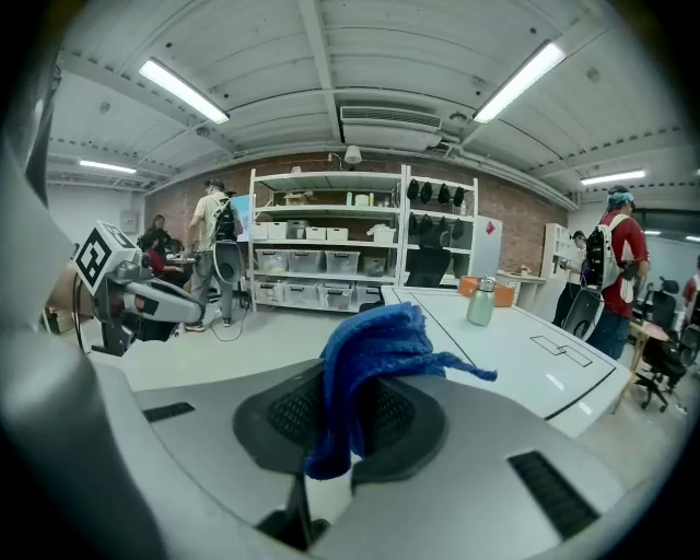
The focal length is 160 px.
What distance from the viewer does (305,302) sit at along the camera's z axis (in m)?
2.088

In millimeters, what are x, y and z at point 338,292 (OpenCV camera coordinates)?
(-127, 165, 1993)

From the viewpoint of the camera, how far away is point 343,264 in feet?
6.705

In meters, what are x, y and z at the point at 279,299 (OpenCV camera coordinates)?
(-0.938, 0.272, 2.126)

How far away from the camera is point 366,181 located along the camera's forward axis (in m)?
2.035

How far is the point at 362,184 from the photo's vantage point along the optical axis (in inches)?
85.93

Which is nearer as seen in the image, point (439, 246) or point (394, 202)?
point (439, 246)

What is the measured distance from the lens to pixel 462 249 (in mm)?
1892

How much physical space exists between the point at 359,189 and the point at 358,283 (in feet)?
4.892

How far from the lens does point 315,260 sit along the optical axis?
2.046m

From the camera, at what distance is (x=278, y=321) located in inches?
79.27

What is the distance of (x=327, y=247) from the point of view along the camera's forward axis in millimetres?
2345

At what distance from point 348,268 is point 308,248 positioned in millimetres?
719

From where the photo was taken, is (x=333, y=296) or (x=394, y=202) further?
(x=394, y=202)

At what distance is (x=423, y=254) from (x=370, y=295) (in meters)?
0.877

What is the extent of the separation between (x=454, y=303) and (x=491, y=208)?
316.2cm

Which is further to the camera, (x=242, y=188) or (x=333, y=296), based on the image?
(x=242, y=188)

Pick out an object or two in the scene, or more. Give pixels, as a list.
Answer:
- bunched blue cloth [366, 351]
